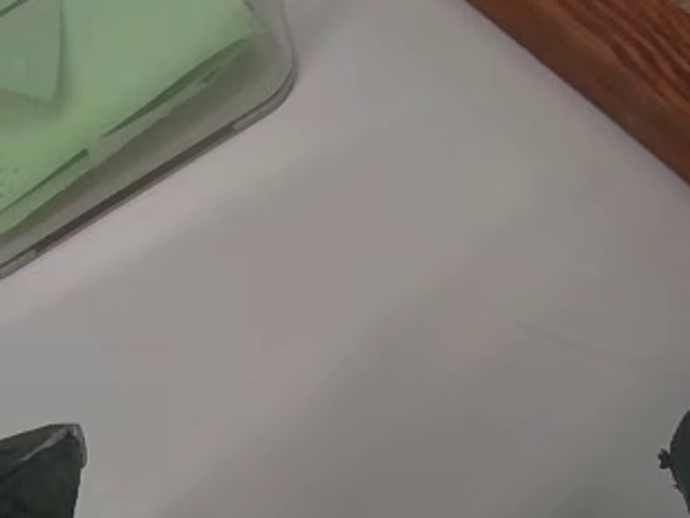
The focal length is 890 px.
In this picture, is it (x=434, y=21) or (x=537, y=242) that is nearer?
(x=537, y=242)

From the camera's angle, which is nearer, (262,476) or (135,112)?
(262,476)

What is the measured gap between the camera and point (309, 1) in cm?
22.1

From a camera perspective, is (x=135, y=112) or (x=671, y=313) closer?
(x=671, y=313)

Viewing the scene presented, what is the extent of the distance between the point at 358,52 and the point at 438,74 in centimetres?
2.1

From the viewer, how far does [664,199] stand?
0.176 metres

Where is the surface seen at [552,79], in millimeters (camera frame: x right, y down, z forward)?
(44, -38, 195)

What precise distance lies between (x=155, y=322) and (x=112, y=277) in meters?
0.016

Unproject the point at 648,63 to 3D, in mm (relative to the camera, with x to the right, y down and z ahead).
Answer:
(59, -37, 178)

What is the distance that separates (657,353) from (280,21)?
10.7 centimetres

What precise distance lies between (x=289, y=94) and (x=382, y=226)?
4.3cm

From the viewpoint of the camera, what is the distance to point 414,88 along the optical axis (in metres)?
0.202

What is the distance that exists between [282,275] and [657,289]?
0.074 metres

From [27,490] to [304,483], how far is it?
3.41 inches

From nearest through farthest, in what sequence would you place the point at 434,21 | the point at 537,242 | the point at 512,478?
1. the point at 512,478
2. the point at 537,242
3. the point at 434,21

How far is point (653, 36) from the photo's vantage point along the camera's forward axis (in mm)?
181

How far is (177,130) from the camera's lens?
197 mm

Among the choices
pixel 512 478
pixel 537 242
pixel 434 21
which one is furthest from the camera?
pixel 434 21

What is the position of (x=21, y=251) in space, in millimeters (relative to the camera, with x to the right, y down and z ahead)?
(-71, -2, 192)

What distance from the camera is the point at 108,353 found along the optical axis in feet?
0.598

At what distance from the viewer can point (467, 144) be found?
19.2 centimetres

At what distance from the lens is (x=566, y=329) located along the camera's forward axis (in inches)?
6.52

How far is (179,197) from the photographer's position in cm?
19.9
